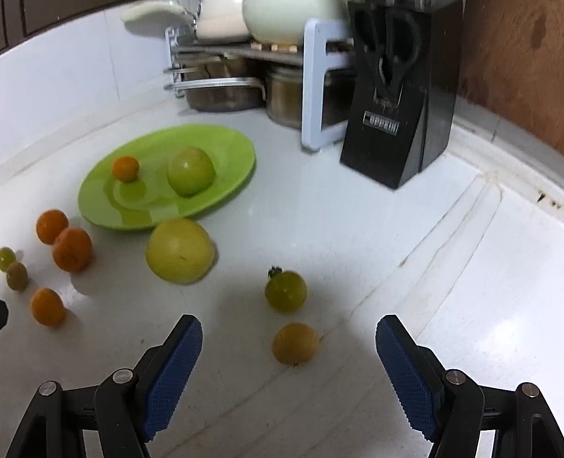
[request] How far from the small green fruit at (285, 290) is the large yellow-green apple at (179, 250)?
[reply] Approximately 7.6 cm.
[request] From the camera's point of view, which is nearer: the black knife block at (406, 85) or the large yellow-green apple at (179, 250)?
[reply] The large yellow-green apple is closer to the camera.
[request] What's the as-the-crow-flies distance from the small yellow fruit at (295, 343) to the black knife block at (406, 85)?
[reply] It's about 24.7 cm.
